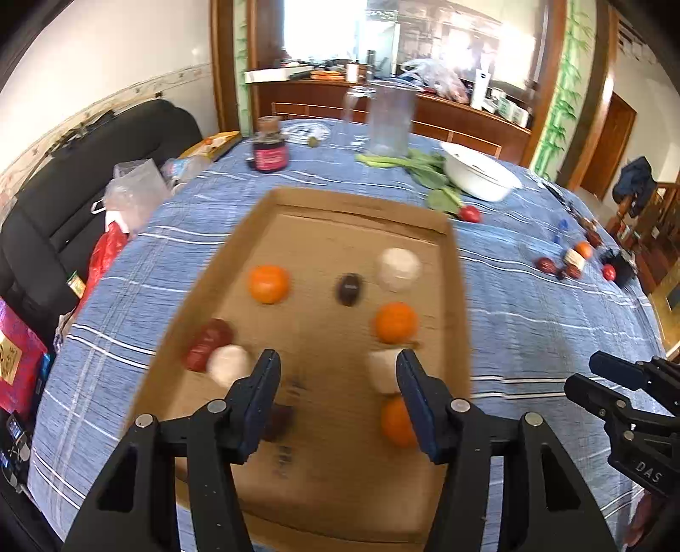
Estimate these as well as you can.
How much distance separates the camera from the dark plum located at <349, 289>? -> 208 mm from the camera.
Which is nearest the camera out of the dark red date located at <208, 344> and the cardboard tray located at <461, 297>? -> The dark red date, it seems.
Quick one: depth of the point at <548, 212>? -> Approximately 387 mm.
